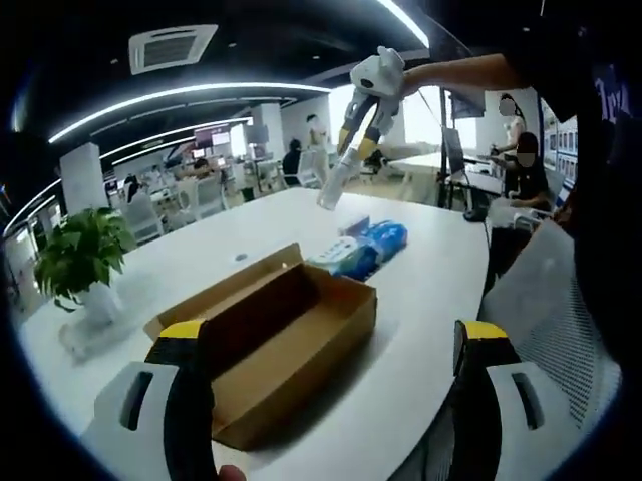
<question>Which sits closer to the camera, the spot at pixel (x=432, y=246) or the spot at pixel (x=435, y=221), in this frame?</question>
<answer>spot at pixel (x=432, y=246)</answer>
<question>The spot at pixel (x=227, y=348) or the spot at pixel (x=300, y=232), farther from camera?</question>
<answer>spot at pixel (x=300, y=232)</answer>
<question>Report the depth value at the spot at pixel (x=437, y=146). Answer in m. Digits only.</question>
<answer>3.97</answer>
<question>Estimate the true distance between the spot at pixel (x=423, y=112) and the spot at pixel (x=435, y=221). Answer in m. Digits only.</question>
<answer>4.67</answer>
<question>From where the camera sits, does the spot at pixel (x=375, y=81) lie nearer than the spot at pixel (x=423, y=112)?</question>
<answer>yes</answer>
